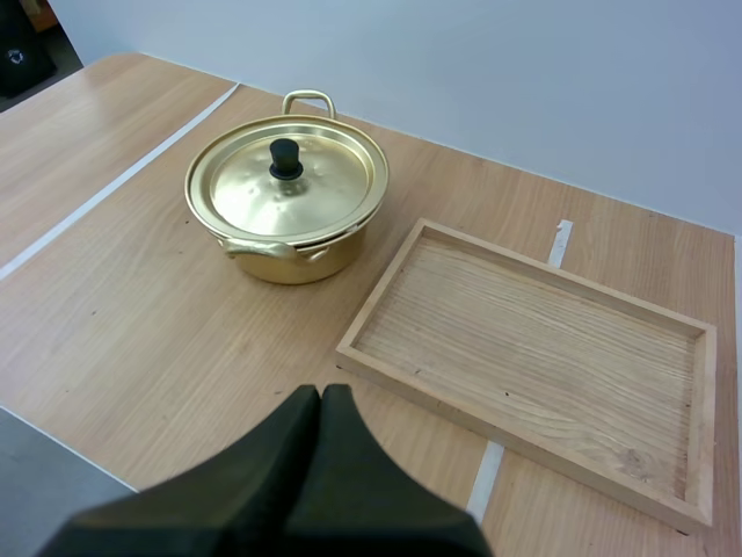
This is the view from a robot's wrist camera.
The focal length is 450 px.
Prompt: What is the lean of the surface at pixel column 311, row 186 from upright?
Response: 84°

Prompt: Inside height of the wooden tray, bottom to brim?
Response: 1.6 centimeters

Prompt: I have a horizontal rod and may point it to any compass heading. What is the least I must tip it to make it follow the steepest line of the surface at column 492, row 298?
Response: 0°

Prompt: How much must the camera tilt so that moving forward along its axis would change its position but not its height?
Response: 52°

